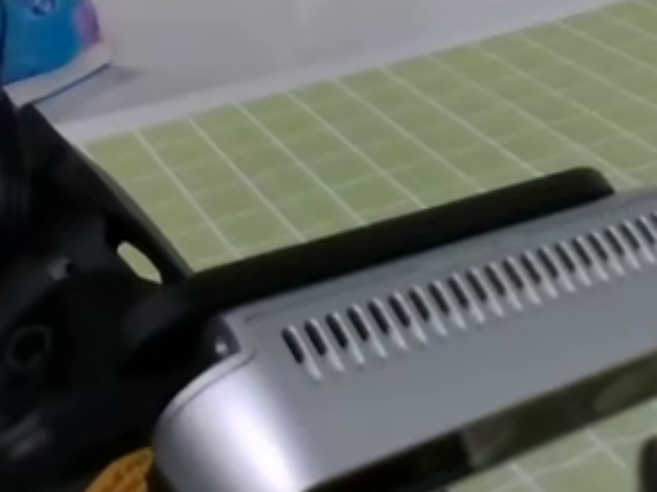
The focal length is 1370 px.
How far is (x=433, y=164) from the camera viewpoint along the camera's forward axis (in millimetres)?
852

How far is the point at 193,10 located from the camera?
3.846 ft

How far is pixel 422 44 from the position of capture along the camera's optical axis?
104.7 cm

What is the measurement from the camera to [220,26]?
1130 mm

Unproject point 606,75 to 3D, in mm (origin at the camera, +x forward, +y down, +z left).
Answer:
(954, -120, -194)

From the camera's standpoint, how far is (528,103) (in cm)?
92.5

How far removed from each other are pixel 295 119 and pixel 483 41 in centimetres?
18.5

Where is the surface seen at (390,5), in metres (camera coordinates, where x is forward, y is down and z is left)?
(1.137, -0.198, -0.051)

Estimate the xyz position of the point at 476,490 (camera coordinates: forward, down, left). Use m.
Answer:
(0.566, 0.101, -0.061)

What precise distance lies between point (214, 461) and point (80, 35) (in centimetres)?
88.9

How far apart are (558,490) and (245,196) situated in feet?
1.107

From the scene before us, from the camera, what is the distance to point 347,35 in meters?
1.085

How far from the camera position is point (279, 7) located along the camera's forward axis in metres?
1.158

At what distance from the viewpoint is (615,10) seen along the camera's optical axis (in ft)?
3.519

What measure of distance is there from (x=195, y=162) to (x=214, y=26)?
27.5 cm

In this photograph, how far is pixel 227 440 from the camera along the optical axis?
7.48 inches
